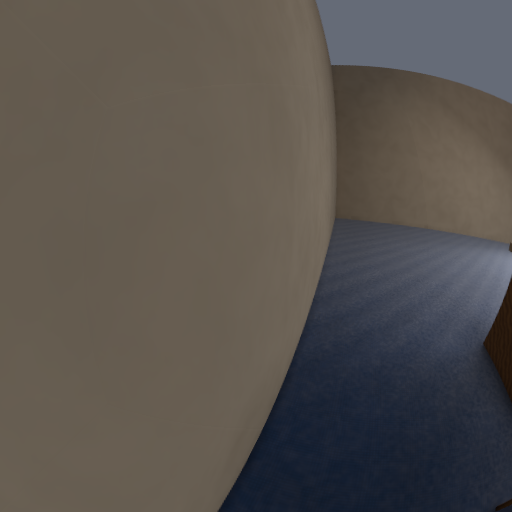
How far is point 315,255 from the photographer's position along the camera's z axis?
137.6cm

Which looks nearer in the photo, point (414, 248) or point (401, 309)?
point (401, 309)

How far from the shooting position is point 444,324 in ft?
3.58

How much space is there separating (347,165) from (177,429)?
203.11 inches

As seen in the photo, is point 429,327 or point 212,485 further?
point 429,327

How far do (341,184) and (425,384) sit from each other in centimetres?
455.9

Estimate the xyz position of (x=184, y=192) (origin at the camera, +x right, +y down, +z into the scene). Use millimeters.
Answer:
(-71, -63, 203)

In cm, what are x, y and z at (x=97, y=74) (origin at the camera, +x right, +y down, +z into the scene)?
(-10.9, -12.5, 8.5)

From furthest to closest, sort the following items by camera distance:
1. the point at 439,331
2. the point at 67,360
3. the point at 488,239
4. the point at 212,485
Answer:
1. the point at 488,239
2. the point at 439,331
3. the point at 212,485
4. the point at 67,360

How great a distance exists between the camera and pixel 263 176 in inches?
15.47

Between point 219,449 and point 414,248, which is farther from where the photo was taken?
point 414,248

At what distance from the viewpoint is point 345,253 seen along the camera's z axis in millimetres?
2525

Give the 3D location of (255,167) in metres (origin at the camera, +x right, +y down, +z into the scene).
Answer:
(-0.001, -0.151, 0.354)

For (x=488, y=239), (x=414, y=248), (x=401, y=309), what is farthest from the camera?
(x=488, y=239)

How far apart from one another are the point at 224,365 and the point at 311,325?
107.7 centimetres

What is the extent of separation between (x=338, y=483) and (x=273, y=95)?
1133 mm

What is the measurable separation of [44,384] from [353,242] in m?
3.28

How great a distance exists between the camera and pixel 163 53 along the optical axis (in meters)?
0.13

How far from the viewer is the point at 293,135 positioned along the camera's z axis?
579mm

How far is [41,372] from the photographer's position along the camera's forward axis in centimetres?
7.7

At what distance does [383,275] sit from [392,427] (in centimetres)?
158.6

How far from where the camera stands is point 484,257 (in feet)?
7.21

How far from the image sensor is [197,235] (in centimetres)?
23.3
